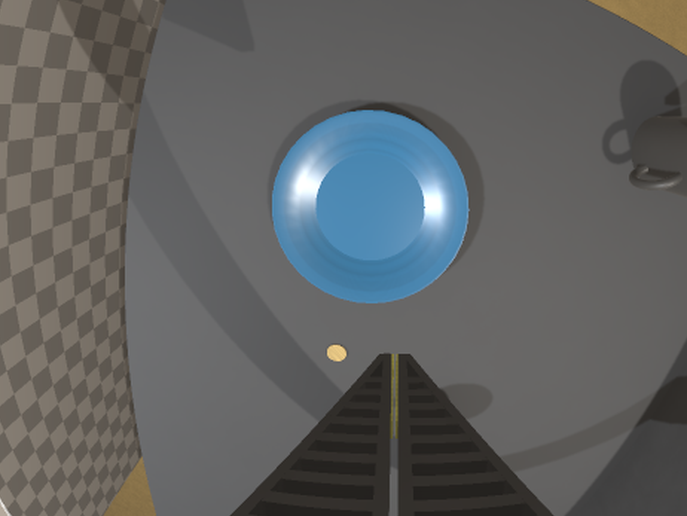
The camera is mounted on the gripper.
So how far away from us is the coin @ column 336, row 353 in this picture?
=> 18.5 inches.
quick check: the point at column 231, row 360 or the plate @ column 369, row 207 closer to cam?
=> The plate @ column 369, row 207.
Quick one: depth of the point at column 543, row 3?
=> 12.1 inches.
